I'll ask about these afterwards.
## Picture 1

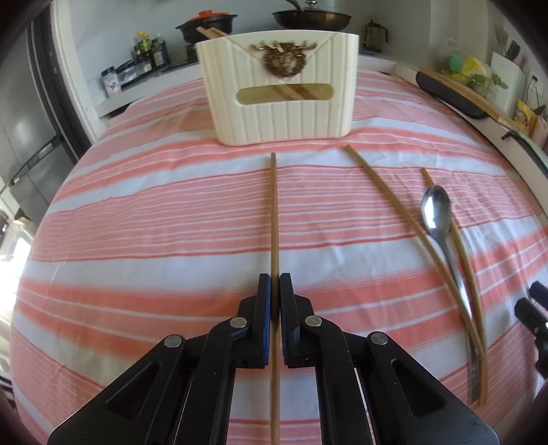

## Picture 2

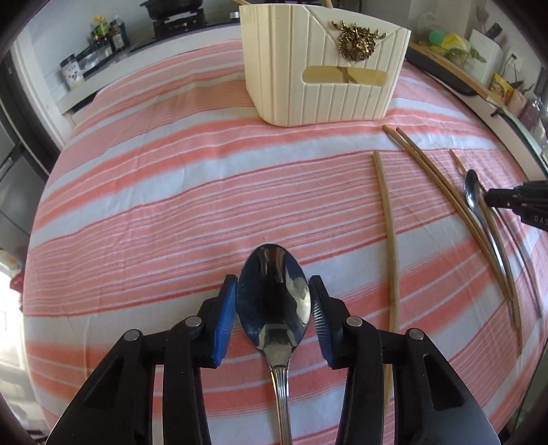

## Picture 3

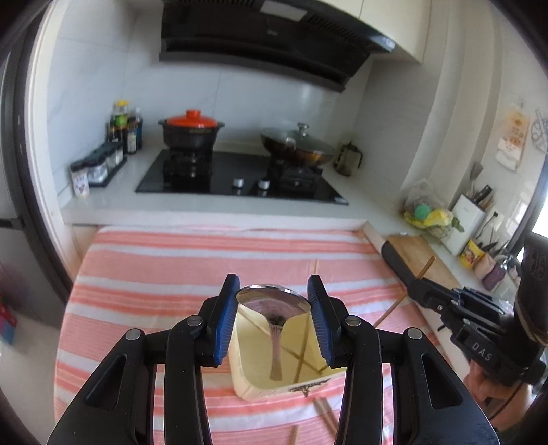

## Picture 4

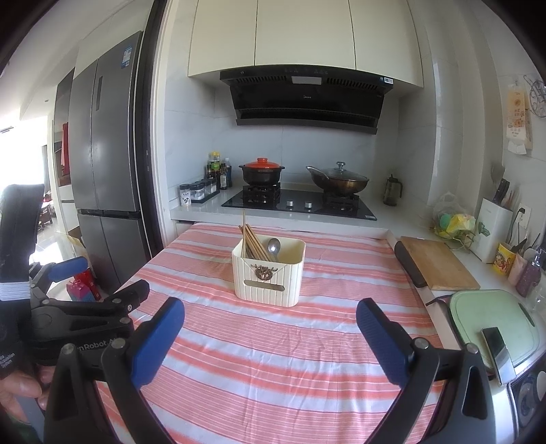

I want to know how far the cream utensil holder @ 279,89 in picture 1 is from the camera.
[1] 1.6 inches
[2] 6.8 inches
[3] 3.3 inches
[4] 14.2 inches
[2] 6.8 inches
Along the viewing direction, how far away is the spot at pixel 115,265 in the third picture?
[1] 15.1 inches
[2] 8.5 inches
[1] 15.1 inches
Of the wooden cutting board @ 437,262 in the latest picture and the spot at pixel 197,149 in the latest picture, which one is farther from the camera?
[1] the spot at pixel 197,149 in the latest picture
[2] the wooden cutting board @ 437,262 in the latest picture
[1] the spot at pixel 197,149 in the latest picture
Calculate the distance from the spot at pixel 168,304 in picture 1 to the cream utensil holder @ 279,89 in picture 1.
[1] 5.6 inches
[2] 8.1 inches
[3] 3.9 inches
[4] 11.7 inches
[2] 8.1 inches
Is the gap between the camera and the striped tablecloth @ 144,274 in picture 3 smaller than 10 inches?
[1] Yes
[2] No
[2] No
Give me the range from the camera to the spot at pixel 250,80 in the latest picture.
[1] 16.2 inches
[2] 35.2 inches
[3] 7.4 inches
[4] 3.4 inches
[2] 35.2 inches
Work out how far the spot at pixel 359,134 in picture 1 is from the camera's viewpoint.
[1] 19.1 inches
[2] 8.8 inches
[2] 8.8 inches
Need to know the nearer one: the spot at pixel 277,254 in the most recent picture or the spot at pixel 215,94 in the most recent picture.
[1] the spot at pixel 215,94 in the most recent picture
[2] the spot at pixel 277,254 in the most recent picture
[2] the spot at pixel 277,254 in the most recent picture
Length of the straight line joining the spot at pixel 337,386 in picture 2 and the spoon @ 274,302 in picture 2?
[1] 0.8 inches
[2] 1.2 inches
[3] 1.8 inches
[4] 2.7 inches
[4] 2.7 inches
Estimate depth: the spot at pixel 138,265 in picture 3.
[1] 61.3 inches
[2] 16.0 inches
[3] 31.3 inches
[2] 16.0 inches
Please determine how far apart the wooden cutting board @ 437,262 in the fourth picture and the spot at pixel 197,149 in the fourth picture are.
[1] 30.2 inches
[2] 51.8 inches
[2] 51.8 inches
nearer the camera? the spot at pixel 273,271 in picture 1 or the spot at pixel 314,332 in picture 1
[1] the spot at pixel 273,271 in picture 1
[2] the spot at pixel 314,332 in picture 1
[2] the spot at pixel 314,332 in picture 1
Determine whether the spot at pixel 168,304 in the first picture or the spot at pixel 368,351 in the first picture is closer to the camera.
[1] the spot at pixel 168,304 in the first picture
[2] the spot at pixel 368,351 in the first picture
[2] the spot at pixel 368,351 in the first picture
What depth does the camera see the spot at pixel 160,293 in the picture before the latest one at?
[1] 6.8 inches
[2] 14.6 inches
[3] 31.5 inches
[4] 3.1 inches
[2] 14.6 inches
